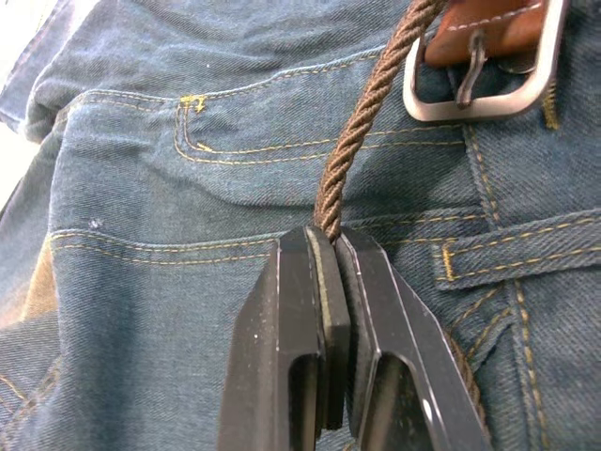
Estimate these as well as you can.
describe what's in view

A dark two-jaw gripper pinches a twisted brown cord above blue denim clothing, with a metal buckle on brown leather at the top right.

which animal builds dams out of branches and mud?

the beaver

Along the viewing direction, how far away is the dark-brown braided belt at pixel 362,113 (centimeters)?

about 8.5 centimeters

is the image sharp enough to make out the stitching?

Yes, the stitching is clear, though the picture is a bit grainy.

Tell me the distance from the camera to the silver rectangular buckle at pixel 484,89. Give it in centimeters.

about 9.5 centimeters

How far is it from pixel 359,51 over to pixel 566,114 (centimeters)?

about 6.3 centimeters

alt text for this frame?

Gripper holding brown cord over denim

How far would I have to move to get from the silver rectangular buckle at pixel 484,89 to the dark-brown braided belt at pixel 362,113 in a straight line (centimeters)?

about 3.6 centimeters

